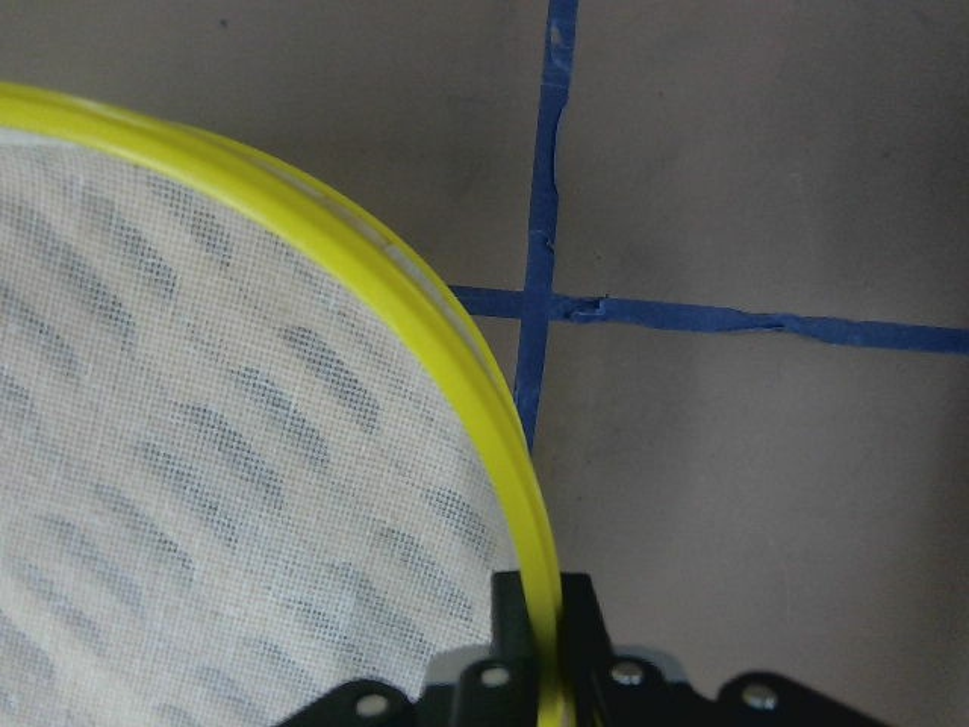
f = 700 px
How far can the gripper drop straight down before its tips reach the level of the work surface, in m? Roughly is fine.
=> 0.11 m
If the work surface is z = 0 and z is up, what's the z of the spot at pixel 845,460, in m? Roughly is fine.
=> 0.00 m
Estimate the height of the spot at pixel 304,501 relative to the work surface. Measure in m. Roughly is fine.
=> 0.10 m
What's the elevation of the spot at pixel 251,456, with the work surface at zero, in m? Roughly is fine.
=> 0.09 m
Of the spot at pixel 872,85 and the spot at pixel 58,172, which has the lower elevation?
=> the spot at pixel 872,85
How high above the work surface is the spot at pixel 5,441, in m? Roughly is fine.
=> 0.09 m
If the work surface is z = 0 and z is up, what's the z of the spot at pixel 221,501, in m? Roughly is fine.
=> 0.09 m
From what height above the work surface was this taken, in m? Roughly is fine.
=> 0.25 m
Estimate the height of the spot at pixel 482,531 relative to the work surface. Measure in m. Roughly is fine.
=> 0.11 m
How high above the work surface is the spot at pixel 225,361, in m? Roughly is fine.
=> 0.10 m
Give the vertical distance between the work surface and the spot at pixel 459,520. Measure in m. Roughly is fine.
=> 0.10 m
